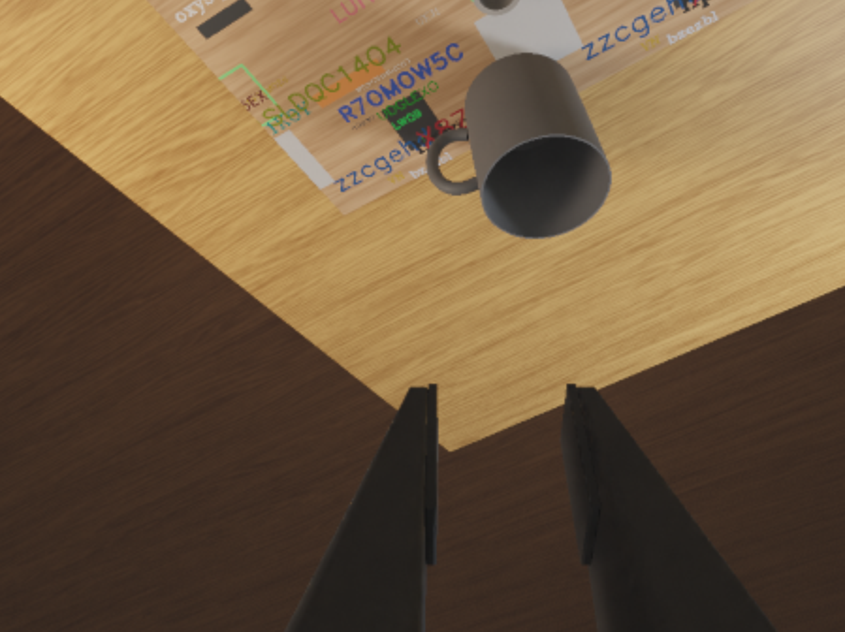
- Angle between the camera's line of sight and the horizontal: 42°
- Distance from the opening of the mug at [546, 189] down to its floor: 4 inches
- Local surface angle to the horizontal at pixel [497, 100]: 89°
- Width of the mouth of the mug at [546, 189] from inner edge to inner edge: 3 inches
